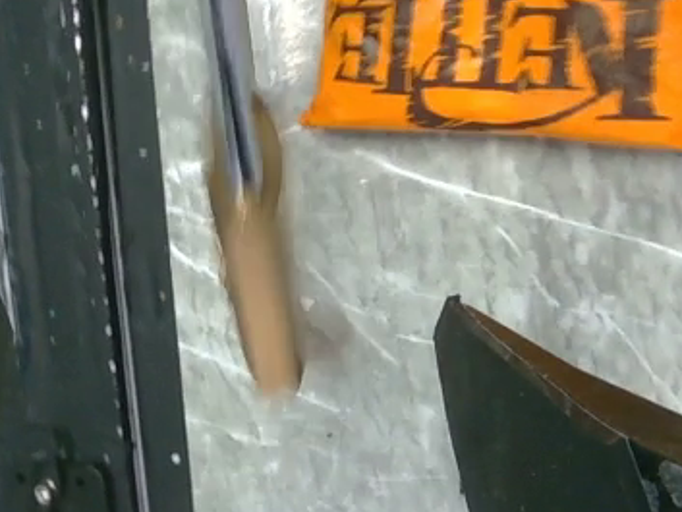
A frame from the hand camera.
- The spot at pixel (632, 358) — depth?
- 14.3 inches
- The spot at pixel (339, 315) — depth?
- 15.3 inches
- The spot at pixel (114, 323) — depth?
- 16.4 inches
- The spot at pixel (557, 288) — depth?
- 14.4 inches
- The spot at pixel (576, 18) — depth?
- 12.8 inches
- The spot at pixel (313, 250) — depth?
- 15.2 inches
